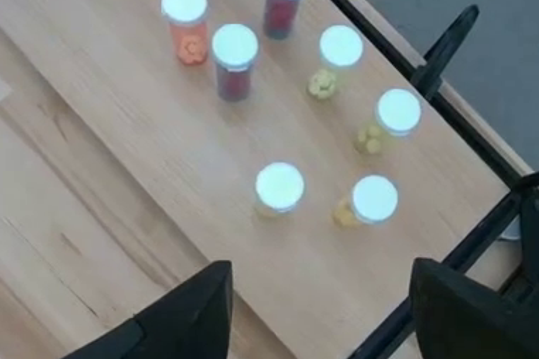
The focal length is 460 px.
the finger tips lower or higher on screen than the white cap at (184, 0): lower
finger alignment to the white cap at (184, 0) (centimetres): left by 7, up by 7
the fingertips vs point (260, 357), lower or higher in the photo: higher
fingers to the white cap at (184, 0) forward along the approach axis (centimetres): 19
